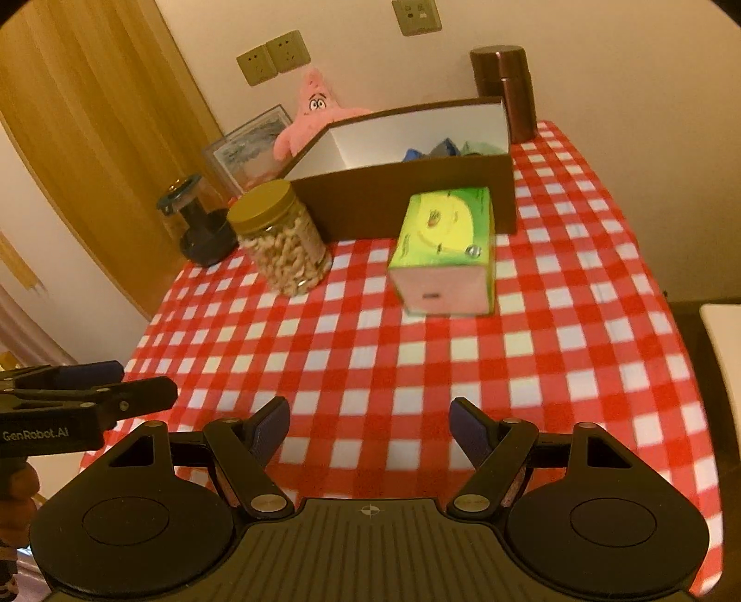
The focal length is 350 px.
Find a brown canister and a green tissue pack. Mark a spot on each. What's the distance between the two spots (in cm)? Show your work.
Brown canister: at (500, 67), depth: about 46.7 cm
Green tissue pack: at (441, 266), depth: about 31.5 cm
Gap across the image: about 43.7 cm
Depth gap = 46.7 - 31.5 = 15.2 cm
Straight-line distance = sqrt(gap across the image^2 + depth gap^2) = sqrt(43.7^2 + 15.2^2) = 46.3 cm
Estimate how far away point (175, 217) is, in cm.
52.8
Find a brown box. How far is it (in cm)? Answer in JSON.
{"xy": [356, 186], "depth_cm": 43.1}
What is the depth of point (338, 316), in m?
0.429
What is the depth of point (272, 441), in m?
0.112
